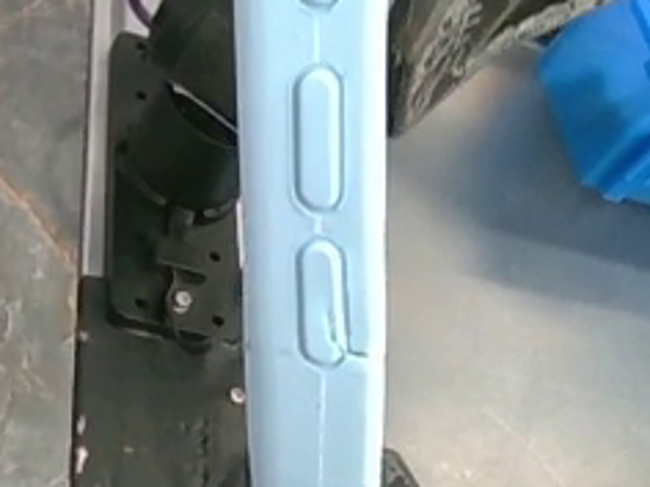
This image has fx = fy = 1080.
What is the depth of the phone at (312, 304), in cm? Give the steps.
True size ≈ 1.2 cm
Endpoints: (243, 304), (384, 304)
Apparent size = 384 - 243 = 141 px
Depth = focal length · true size / apparent size = 1080 · 1.2 / 141 = 9.2 cm
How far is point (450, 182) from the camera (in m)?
0.71
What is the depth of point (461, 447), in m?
0.58
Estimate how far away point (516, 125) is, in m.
0.79
